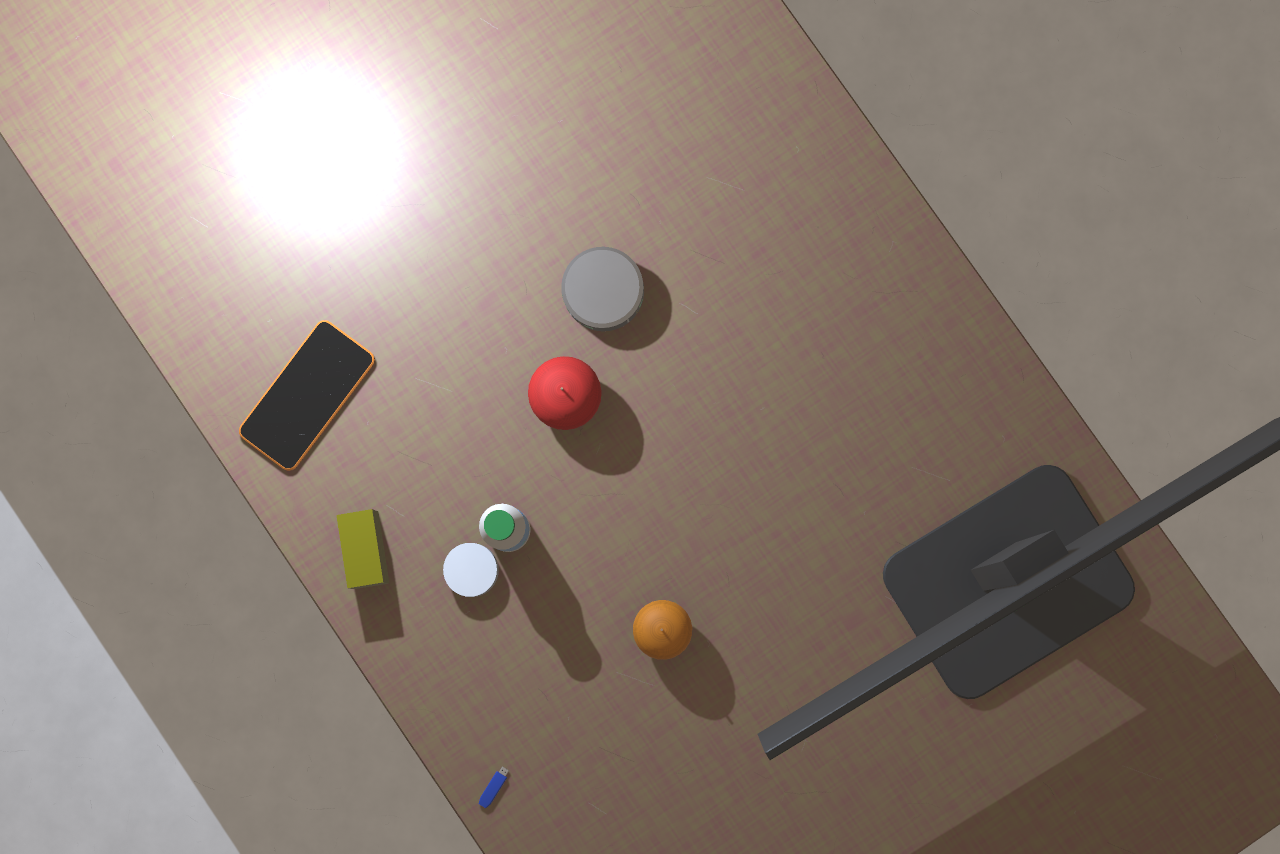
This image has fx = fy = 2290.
In camera coordinates, the spot at pixel (1003, 187) has a depth of 3.1 metres.
The cap at (470, 569) appears at a camera distance of 2.4 metres.
Comparing how far the plug at (493, 787) and the spot at pixel (226, 482) are from the camera, the nearer is the plug at (493, 787).
